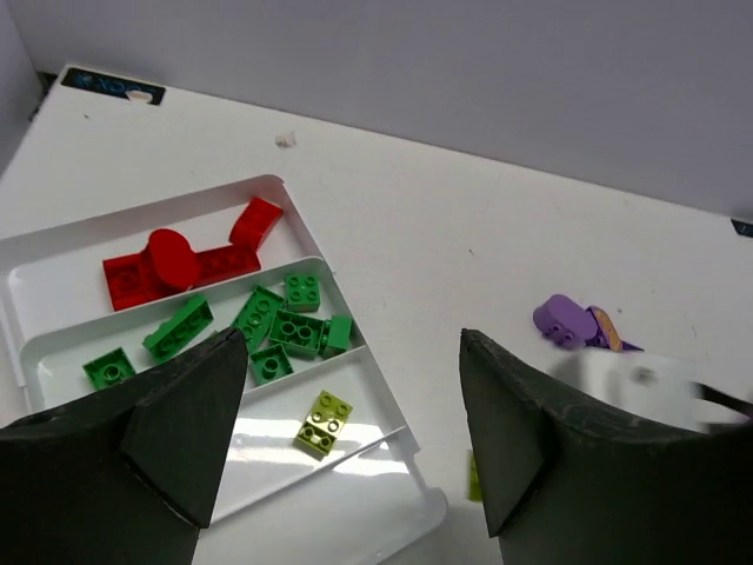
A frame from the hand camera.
A stop to keep the green lego located at <194, 317> from being dragged toward the gripper should go on which side of the green lego located at <194, 317>, left or right, in the camera's view? -> right
The green lego located at <194, 317> would end up on which side, right or left, if the picture were turned through 180°? -> right
